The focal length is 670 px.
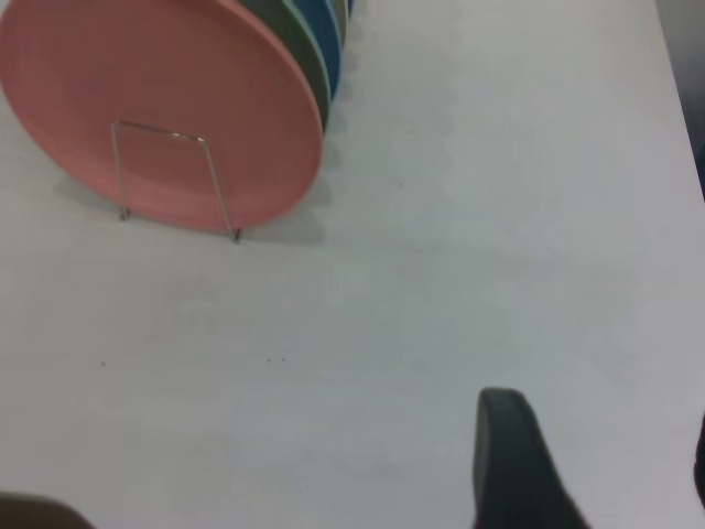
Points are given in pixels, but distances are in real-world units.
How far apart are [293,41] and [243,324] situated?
18.9 centimetres

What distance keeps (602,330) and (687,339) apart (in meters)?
0.063

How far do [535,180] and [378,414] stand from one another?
243mm

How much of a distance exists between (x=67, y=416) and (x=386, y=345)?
209 millimetres

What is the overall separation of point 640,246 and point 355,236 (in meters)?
0.223

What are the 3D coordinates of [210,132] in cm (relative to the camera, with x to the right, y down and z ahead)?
(-9.1, -9.2, 45.2)

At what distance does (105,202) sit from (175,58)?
0.474 ft

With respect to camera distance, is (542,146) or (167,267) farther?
(542,146)

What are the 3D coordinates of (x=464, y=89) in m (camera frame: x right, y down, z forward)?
(0.104, -0.160, 0.596)

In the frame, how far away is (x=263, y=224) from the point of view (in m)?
0.506

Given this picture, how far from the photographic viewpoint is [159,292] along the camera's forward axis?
469 mm

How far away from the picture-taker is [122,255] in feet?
1.581

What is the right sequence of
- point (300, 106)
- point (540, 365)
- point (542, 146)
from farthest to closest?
point (542, 146) → point (540, 365) → point (300, 106)

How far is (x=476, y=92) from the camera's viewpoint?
0.597m

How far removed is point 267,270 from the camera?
486mm

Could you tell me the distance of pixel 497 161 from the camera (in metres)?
0.557

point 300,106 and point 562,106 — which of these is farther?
point 562,106

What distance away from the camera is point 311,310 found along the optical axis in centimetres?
47.2

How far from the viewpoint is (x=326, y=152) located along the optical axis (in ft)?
1.795

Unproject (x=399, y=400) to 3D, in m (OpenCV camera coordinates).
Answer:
(0.035, 0.086, 0.443)

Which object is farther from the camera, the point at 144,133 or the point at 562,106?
the point at 562,106

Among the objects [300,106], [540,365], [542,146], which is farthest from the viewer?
[542,146]

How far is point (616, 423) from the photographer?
0.449 m
